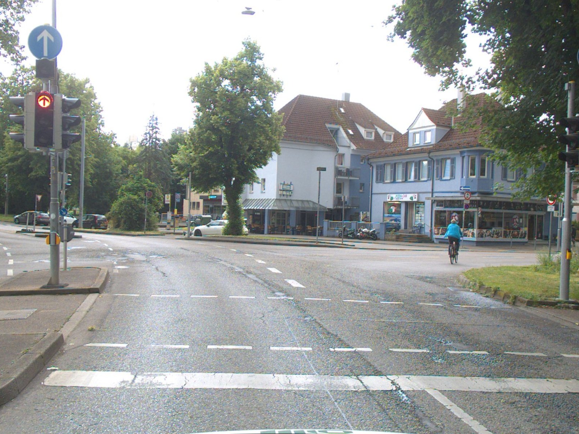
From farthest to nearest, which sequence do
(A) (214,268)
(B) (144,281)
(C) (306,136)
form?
(C) (306,136) > (A) (214,268) > (B) (144,281)

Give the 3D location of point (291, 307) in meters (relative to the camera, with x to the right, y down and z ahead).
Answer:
(0.04, 1.43, 9.69)

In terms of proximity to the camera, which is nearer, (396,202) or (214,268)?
(214,268)

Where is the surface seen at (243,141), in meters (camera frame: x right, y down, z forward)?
(-3.18, -4.95, 40.23)

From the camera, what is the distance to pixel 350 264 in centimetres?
1950

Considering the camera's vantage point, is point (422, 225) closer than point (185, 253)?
No

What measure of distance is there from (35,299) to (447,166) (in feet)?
137

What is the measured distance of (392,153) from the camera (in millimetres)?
52389

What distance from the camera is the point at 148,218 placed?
145 feet

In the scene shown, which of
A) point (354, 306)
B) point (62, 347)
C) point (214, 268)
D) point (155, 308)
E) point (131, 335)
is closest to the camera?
point (62, 347)

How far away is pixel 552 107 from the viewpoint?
15.5 metres

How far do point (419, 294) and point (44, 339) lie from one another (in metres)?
8.13

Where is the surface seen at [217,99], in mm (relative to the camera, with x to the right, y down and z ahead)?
(-4522, -7012, 36513)

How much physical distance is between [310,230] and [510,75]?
125ft

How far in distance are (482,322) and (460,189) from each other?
34.6m

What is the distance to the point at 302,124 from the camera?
60105 millimetres

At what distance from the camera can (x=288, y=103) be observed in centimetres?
6445

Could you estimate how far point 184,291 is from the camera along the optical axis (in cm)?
1119

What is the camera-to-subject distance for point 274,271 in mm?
15847

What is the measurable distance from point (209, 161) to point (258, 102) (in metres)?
5.27

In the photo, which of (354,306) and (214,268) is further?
(214,268)

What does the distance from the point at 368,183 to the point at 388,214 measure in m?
9.39

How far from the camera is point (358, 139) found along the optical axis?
62415 mm
